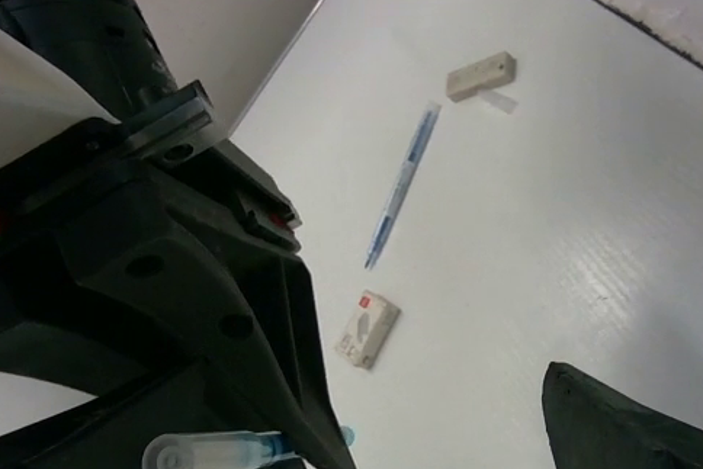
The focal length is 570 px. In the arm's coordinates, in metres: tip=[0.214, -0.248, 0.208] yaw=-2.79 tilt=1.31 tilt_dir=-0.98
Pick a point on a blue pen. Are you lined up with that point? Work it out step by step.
Blue pen: at (411, 160)
Spot straight below the gripper: (652, 441)
Offset right in the image ≈ -0.153 m
Offset up in the image ≈ 0.238 m
Image right, in the arm's axes = (cos(yaw), sin(yaw)) = (cos(-2.79), sin(-2.79)) = (-0.939, -0.344)
Image up, in the arm's axes = (-sin(yaw), cos(yaw)) = (0.344, -0.939)
Move = offset right × image right + offset up × image up = -0.153 × (-0.939, -0.344) + 0.238 × (0.344, -0.939) = (0.226, -0.171) m
Target = tip + move = (0.214, -0.248) + (0.226, -0.171) = (0.440, -0.419) m
Distance to move = √(0.226² + (-0.171)²) = 0.283 m
Lined up (within 0.02 m)? 0.283 ≥ 0.02, so no
